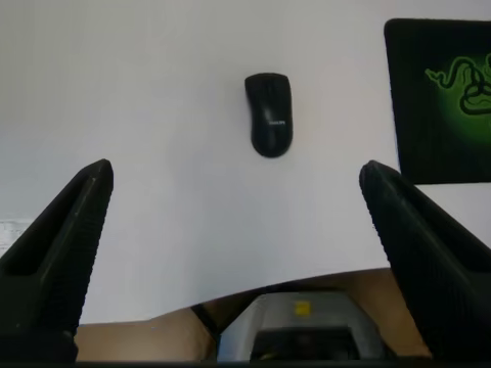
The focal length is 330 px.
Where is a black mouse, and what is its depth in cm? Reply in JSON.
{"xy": [268, 85], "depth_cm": 41.5}
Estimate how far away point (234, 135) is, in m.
0.43
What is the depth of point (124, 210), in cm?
40.4
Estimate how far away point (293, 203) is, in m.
0.43
